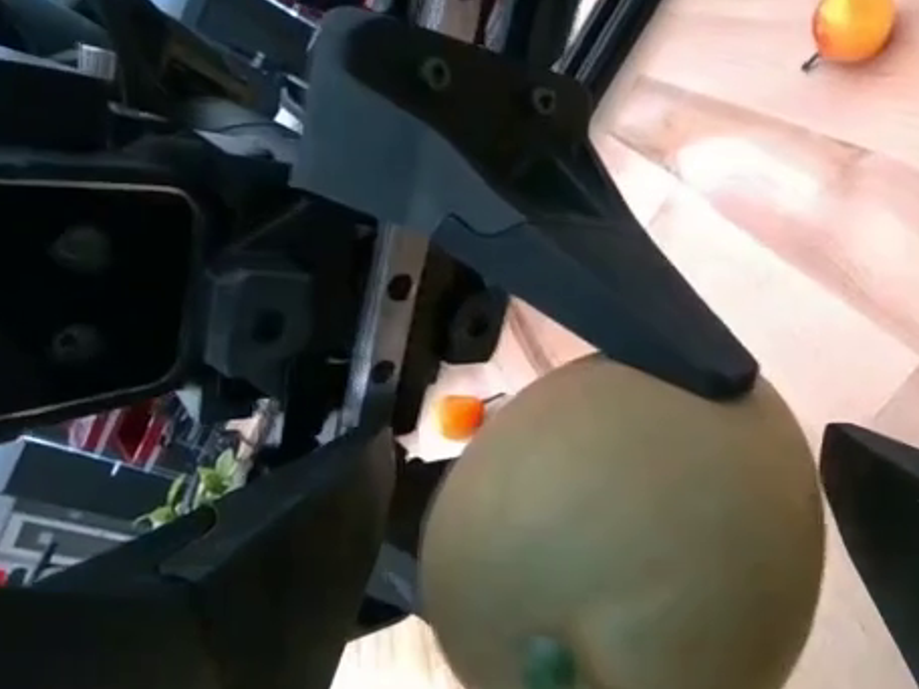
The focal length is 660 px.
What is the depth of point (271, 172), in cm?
13.1
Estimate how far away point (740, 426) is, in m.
0.079
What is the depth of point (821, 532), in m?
0.080
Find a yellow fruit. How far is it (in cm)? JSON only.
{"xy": [621, 569], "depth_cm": 7.0}
